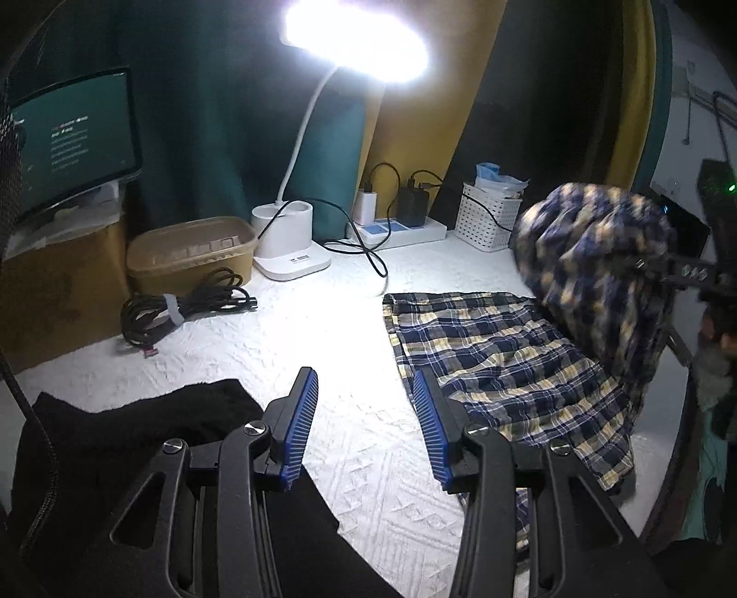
estimated depth of the spot at pixel (350, 526): 0.140 m
closer: the spot at pixel (225, 428) or the spot at pixel (193, 363): the spot at pixel (225, 428)
how much farther the spot at pixel (231, 94) is than the spot at pixel (506, 494): 0.187 m
real distance the spot at pixel (350, 526) to the spot at pixel (306, 334): 0.184 m
